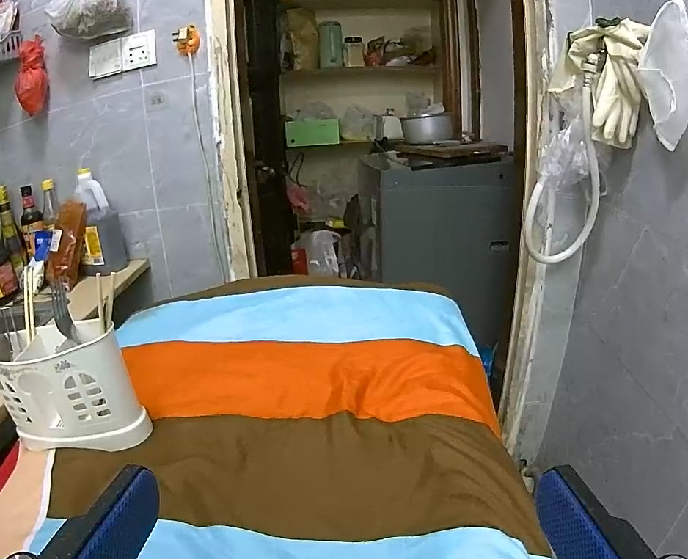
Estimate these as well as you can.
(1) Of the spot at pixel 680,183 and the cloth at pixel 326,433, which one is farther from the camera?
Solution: It's the spot at pixel 680,183.
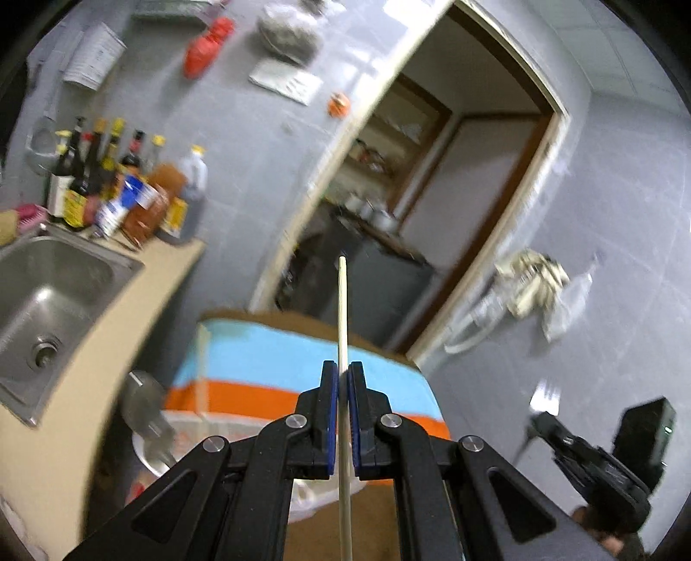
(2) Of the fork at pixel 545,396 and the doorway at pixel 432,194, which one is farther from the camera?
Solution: It's the doorway.
